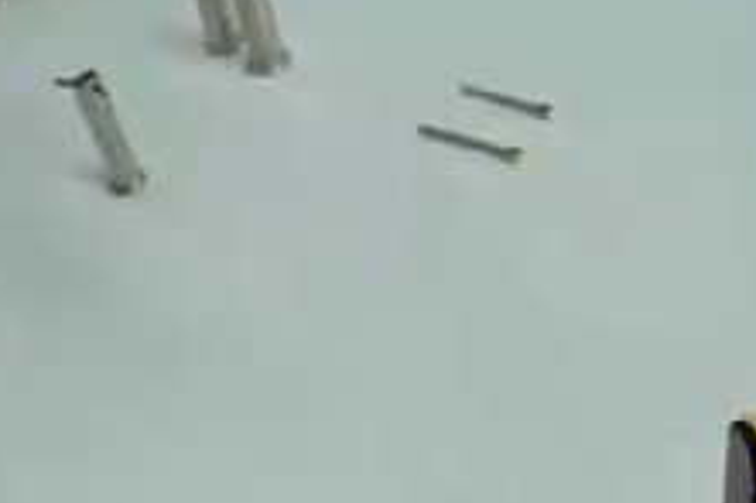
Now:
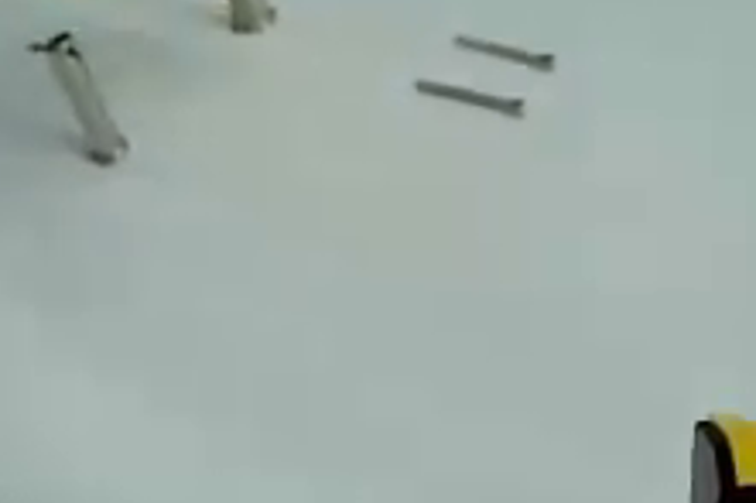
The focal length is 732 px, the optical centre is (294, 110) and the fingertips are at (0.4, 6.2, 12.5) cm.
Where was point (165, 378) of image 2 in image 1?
[172, 396]
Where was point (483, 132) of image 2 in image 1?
[486, 177]
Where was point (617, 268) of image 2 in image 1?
[605, 306]
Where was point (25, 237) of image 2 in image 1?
[37, 261]
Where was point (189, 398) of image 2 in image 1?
[194, 416]
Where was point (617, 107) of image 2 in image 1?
[617, 154]
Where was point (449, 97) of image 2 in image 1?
[452, 142]
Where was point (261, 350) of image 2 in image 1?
[265, 373]
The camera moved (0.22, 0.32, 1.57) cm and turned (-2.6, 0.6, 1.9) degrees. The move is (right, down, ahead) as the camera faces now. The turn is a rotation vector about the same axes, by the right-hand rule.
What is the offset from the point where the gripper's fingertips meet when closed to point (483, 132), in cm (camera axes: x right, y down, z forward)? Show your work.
Match in image 1: (486, 177)
Lens distortion: small
Corrected for the turn = (486, 177) rotated by (2.6, -0.6, -1.9) degrees = (479, 137)
Parallax in y = 137 - 132 = 5 px, too small to triangulate
Depth by eye: about 28.6 cm
Right of the camera: about 7.6 cm
Down from the camera: about 0.9 cm
From the fingertips = (right, down, depth) - fingertips = (7.6, 0.9, 28.6) - (0.4, 6.2, 12.5) = (7.2, -5.3, 16.1) cm
Is that point where the fingertips would close? no
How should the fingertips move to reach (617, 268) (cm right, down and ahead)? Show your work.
Match in image 1: (605, 306)
Lens distortion: too large to triangulate
Depth by eye: about 21.4 cm
Right of the camera: about 10.3 cm
Down from the camera: about 5.1 cm
From the fingertips = (right, down, depth) - fingertips = (10.3, 5.1, 21.4) - (0.4, 6.2, 12.5) = (9.9, -1.1, 8.9) cm
Is that point where the fingertips would close? no
